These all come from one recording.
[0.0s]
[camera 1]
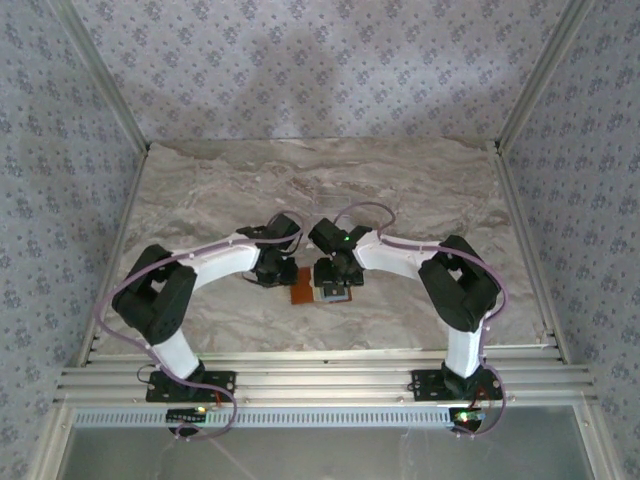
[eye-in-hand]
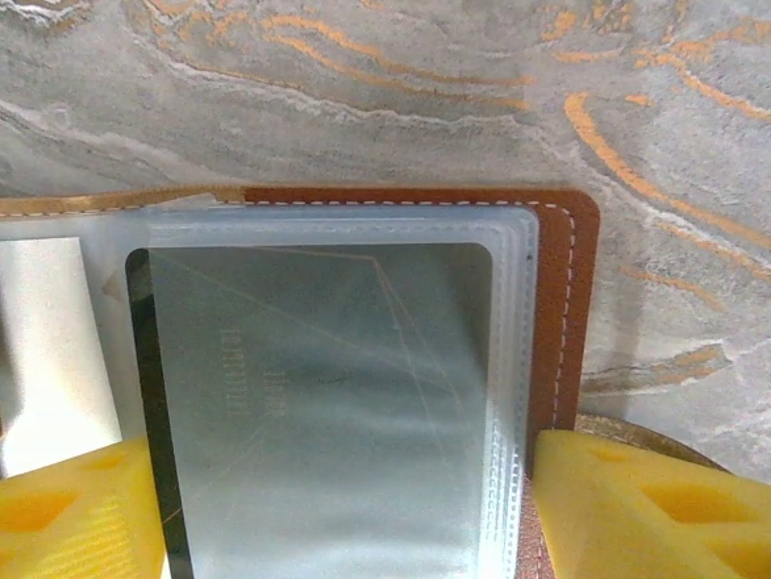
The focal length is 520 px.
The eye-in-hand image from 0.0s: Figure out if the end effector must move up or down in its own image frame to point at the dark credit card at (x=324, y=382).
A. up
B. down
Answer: A
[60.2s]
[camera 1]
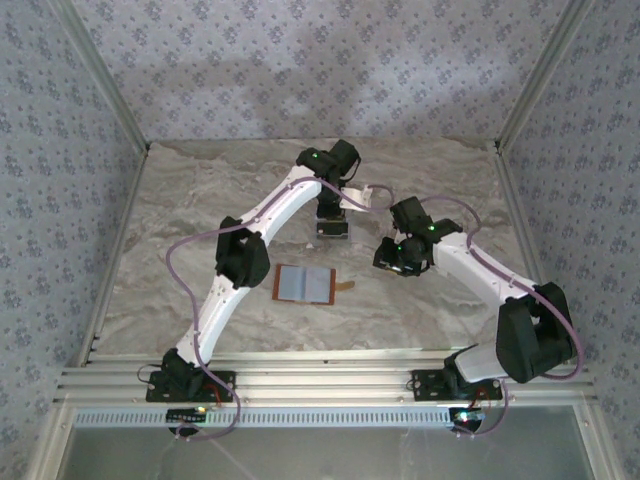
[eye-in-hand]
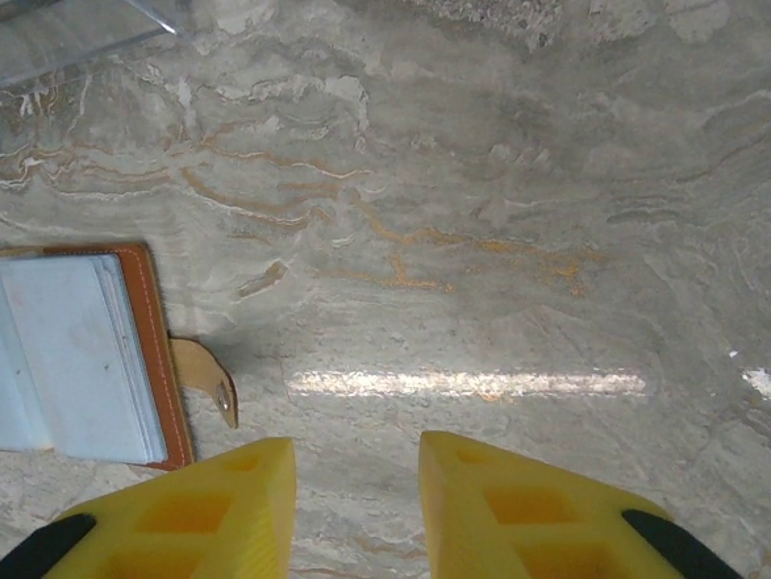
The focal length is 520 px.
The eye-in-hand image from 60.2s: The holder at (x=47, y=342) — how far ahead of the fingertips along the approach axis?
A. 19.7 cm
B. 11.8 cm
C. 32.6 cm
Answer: B
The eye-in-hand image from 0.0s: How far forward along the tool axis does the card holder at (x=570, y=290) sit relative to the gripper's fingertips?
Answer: 0.7 cm
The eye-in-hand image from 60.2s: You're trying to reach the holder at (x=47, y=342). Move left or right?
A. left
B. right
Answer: A
